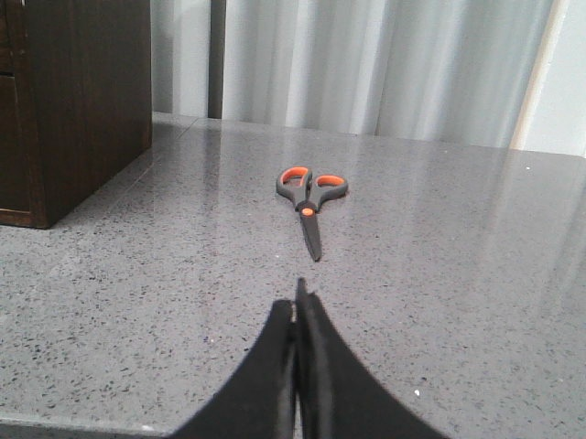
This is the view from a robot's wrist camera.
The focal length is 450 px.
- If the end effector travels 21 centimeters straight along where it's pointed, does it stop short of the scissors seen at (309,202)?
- yep
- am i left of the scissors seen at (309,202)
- yep
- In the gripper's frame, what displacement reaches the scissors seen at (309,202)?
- right: 1.4 centimeters; down: 7.8 centimeters; forward: 31.6 centimeters
